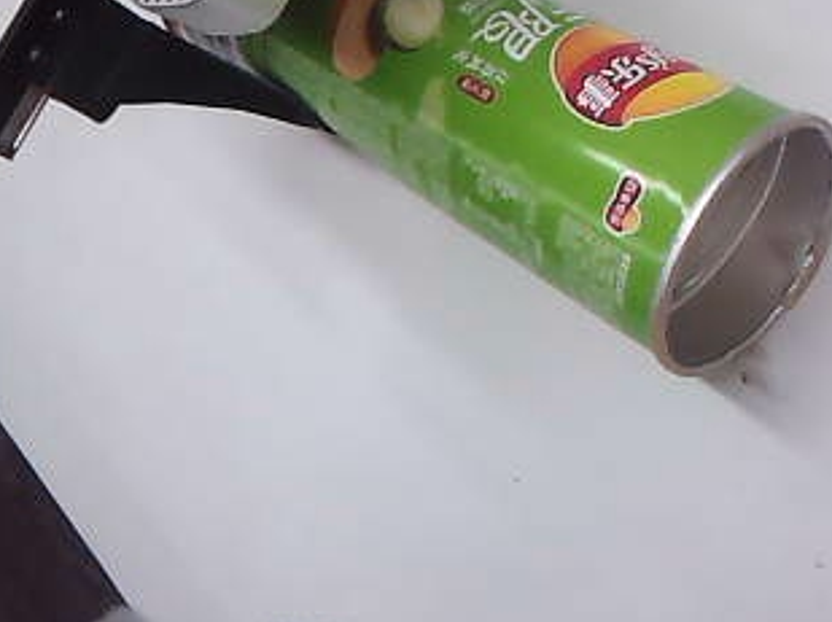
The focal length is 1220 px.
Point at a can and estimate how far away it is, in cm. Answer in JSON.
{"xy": [661, 192], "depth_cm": 24.2}
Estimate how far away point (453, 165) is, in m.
0.284
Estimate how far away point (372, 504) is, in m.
0.366
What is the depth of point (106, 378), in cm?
45.0
